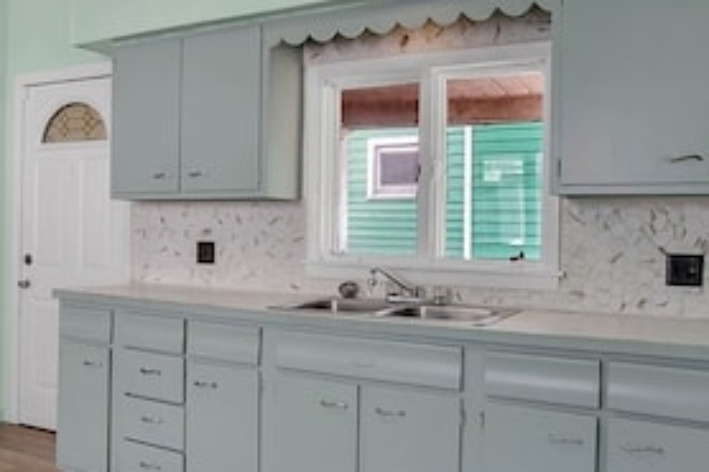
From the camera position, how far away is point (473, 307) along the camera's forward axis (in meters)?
3.26

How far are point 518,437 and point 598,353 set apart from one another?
0.38m

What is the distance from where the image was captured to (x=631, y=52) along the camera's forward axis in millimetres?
2769

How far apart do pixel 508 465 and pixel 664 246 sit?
1.01 m

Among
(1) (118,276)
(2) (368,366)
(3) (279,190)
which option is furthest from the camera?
(1) (118,276)

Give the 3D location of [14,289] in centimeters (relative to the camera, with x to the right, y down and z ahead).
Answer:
(-212, 33, 463)

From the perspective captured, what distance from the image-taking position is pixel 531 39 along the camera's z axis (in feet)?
10.6

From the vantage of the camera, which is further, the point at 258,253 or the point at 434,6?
the point at 258,253

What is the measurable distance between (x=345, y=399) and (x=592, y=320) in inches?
36.4

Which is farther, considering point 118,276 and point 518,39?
point 118,276

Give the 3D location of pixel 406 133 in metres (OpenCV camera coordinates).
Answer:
(0.22, -0.46, 3.57)

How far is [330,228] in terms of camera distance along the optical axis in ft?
12.1

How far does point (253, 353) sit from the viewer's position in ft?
10.2

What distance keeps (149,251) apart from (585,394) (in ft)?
8.26

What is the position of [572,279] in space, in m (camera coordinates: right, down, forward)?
(0.83, 0.17, 3.15)

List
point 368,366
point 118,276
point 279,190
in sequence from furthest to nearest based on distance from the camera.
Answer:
1. point 118,276
2. point 279,190
3. point 368,366

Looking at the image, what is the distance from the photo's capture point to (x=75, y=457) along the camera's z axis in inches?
140

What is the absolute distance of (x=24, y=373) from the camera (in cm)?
459

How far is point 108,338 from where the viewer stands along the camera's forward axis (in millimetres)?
3474

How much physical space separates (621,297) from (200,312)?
164 cm

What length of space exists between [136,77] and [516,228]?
1.95 metres

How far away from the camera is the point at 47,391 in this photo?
450 centimetres

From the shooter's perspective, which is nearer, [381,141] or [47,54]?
[381,141]
